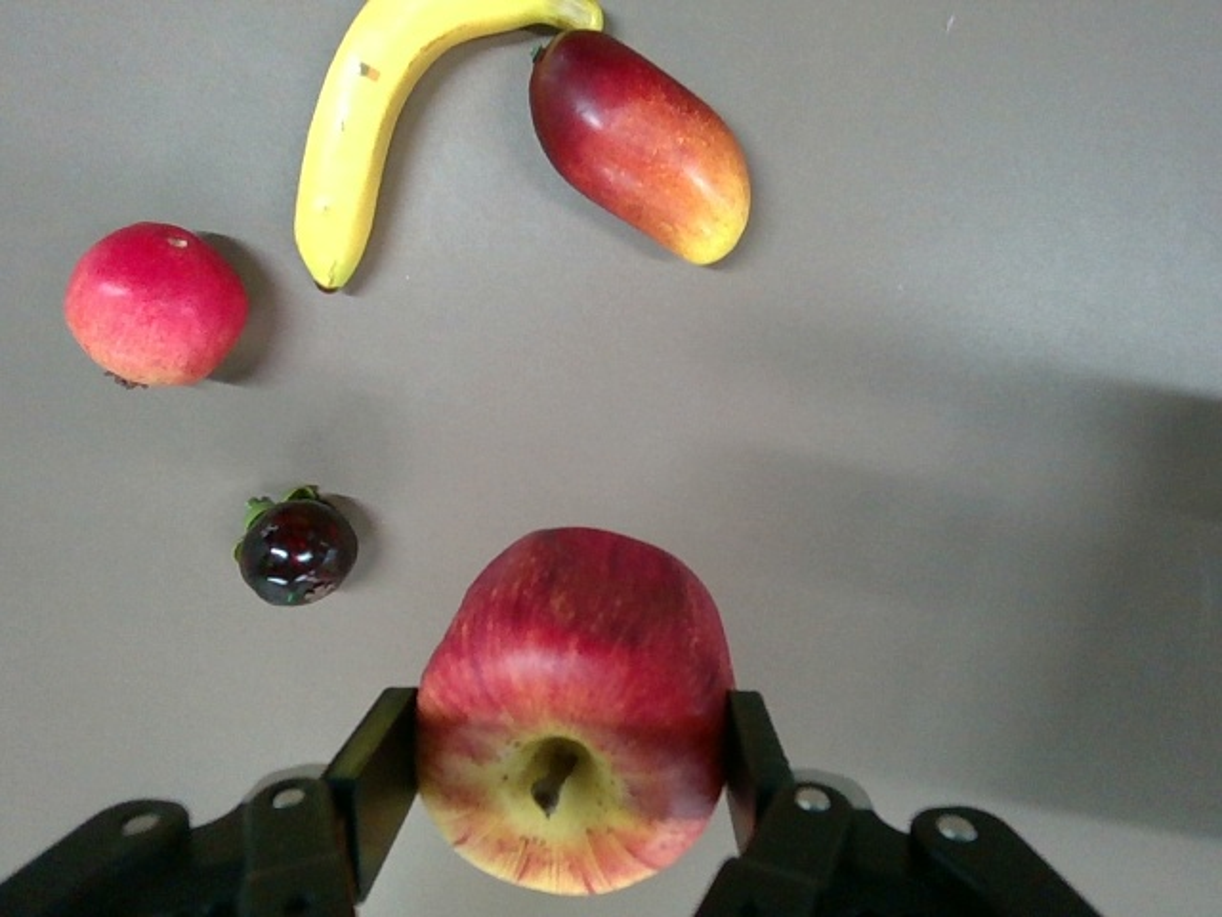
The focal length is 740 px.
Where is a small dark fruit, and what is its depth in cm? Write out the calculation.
Pixel: (298, 547)
Edge pixels: (284, 498), (308, 602)
Apparent size = √((308 − 284)² + (602 − 498)²) = 107 px
Real size ≈ 5.9 cm
Distance from the camera = focal length × real size / apparent size = 740 × 5.9 / 107 = 40.8 cm
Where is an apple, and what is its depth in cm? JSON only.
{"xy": [571, 650], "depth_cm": 13.2}
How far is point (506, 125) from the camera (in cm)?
37.1
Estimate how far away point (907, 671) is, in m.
0.442
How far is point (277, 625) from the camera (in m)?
0.460
